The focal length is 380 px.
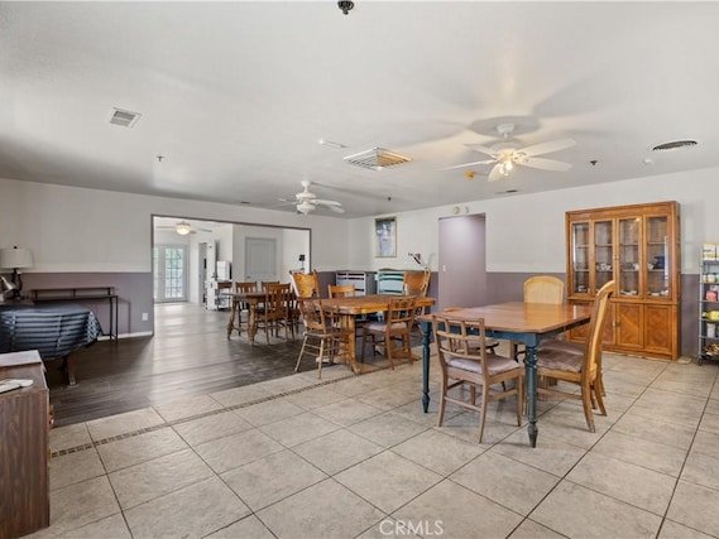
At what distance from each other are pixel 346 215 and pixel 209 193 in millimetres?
3344

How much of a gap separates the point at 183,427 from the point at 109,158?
3.22 m

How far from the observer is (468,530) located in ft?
5.59

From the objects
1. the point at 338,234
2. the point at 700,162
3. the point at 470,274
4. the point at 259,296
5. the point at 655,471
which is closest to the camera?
the point at 655,471

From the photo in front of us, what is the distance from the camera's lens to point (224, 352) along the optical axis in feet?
17.2

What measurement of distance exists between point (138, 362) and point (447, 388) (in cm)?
388

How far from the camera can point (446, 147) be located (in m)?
3.77

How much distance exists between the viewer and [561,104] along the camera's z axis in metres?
2.75

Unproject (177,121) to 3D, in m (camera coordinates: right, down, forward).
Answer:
(-1.52, -1.24, 3.24)

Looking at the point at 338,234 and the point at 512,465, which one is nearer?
the point at 512,465

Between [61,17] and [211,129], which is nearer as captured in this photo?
[61,17]

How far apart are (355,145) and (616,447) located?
3.24 meters

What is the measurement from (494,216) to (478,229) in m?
1.37

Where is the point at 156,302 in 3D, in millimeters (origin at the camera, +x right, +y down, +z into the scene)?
(-6256, 1011, 11984)

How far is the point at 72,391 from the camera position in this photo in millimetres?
3676

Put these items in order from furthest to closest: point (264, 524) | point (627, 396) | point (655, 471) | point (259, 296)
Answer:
point (259, 296)
point (627, 396)
point (655, 471)
point (264, 524)

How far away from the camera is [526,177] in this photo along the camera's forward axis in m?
5.07

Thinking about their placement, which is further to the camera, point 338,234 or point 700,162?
point 338,234

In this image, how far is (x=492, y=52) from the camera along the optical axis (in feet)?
6.96

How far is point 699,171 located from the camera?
461 cm

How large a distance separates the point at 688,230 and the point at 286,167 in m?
5.14

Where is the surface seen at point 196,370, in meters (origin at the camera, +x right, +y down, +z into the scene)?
(-1.84, 1.14, 4.38)

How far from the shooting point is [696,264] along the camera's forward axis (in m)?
4.67
